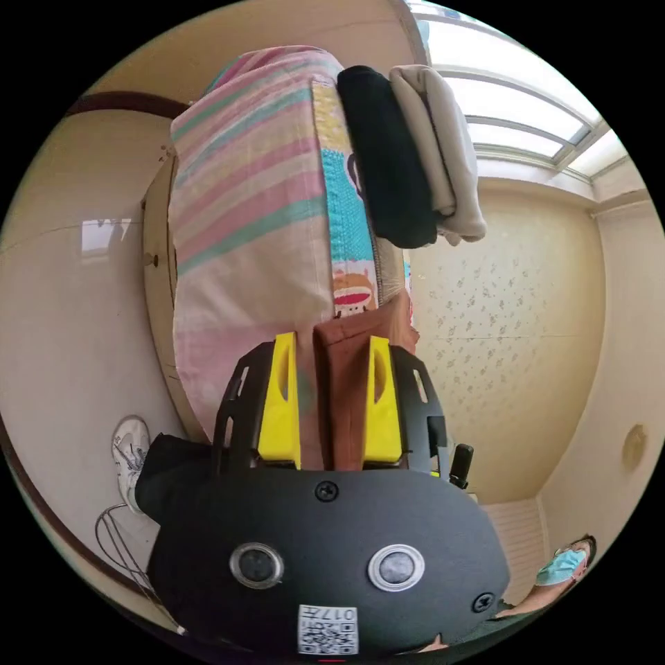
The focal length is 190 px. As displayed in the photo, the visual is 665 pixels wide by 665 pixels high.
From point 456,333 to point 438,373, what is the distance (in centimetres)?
43.8

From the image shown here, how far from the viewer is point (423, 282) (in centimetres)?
168.6

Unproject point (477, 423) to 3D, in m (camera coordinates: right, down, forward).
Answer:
(1.594, 0.938, 1.706)

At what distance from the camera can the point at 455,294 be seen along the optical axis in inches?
62.23

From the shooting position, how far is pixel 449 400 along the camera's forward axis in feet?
5.941

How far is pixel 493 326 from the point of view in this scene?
147.6 cm

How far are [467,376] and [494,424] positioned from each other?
732 millimetres

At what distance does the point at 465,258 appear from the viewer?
1.454 meters

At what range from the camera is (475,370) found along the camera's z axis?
1.636m

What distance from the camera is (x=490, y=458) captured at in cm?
168.1

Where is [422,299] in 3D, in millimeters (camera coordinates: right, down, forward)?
(840, -377, 1726)

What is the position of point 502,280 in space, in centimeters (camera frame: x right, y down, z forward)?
(154.0, -53.5, 134.2)

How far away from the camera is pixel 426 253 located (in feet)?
5.228

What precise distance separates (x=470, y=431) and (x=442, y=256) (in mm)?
1897

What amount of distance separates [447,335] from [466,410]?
2.863 feet

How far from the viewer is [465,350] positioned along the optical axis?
5.418ft
